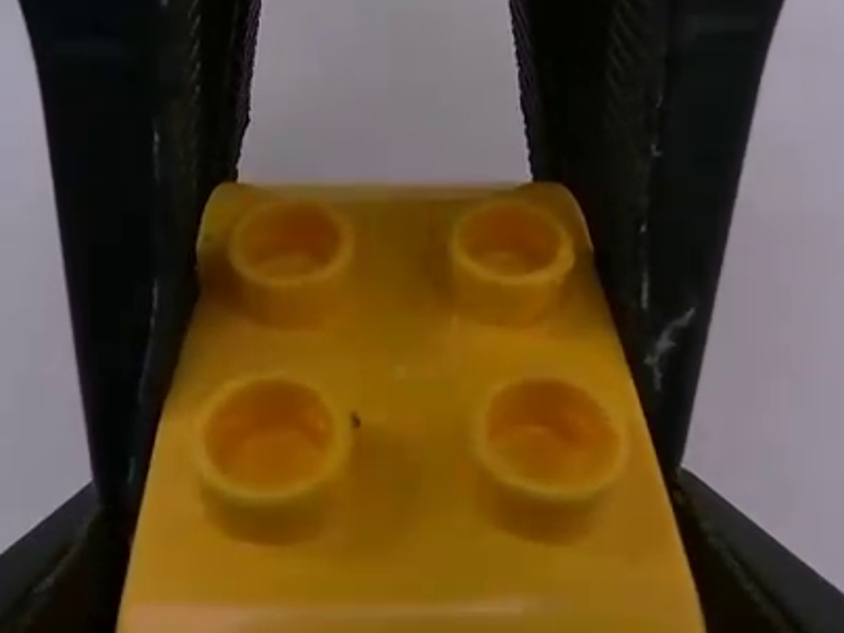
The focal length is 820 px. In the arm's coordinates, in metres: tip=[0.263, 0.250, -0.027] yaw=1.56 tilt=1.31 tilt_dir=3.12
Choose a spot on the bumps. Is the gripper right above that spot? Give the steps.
Bumps: at (270, 439)
Spot straight below the gripper: (397, 520)
Offset right in the image ~ -0.010 m
Offset up in the image ~ -0.016 m (as if seen from straight overhead; perspective puts the point's pixel above the landing spot)
Image right, in the arm's axes = (cos(yaw), sin(yaw)) = (cos(1.56), sin(1.56)) = (0.011, 1.000)
Image up, in the arm's axes = (-sin(yaw), cos(yaw)) = (-1.000, 0.011)
Move = offset right * image right + offset up * image up = -0.010 * (0.011, 1.000) + (-0.016) * (-1.000, 0.011) = (0.016, -0.010) m
Goal = tip + move = (0.263, 0.250) + (0.016, -0.010) = (0.279, 0.240) m
Length of the move = sqrt(0.016**2 + (-0.010)**2) = 0.019 m
Lined up (within 0.02 m)? 0.019 < 0.02, so yes
